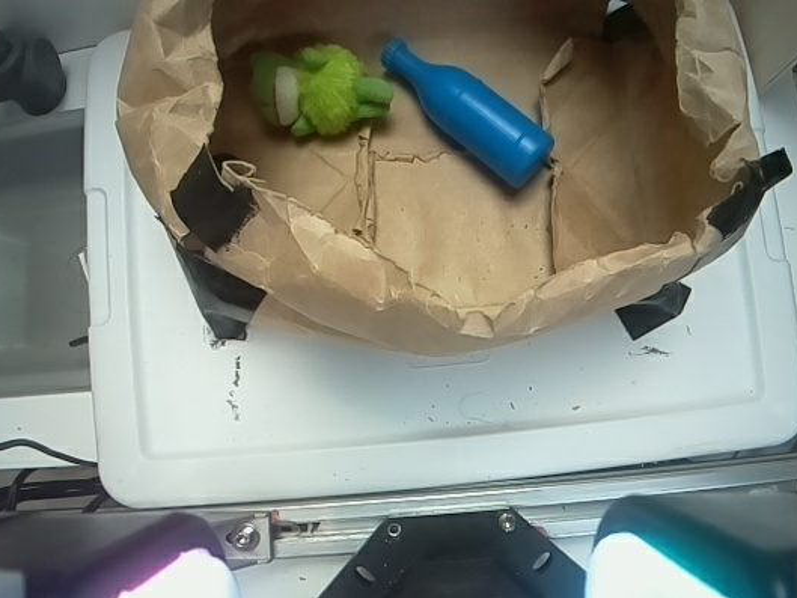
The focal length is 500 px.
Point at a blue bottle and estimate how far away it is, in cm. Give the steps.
Position in the image: (463, 106)
Opposite edges: (443, 131), (482, 83)
Span in pixels = sqrt((482 - 443)**2 + (131 - 83)**2) = 62 px
Physical span ~ 3.2 cm
Distance from the camera = focal length * physical span / span in pixels = 500 * 3.2 / 62 = 25.8 cm
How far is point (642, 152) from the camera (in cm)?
28.3
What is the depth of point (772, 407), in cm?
27.9
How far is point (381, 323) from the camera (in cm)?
16.9
